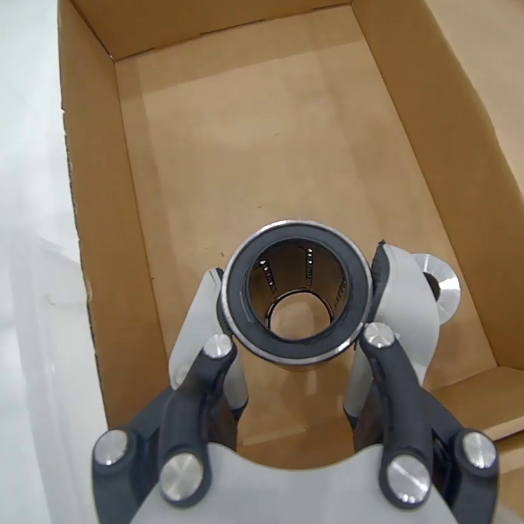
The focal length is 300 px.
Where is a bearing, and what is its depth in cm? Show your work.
Pixel: (239, 305)
Opposite edges: (222, 286), (371, 301)
Size in pixels = √((371 - 222)² + (301 - 286)²) = 150 px
Actual size ≈ 5.2 cm
Depth = focal length · actual size / size in pixels = 300 · 5.2 / 150 = 10.4 cm
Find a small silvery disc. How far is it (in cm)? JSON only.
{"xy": [441, 286], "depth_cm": 14.8}
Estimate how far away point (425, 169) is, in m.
0.210
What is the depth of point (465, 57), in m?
0.162
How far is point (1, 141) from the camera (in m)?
0.228
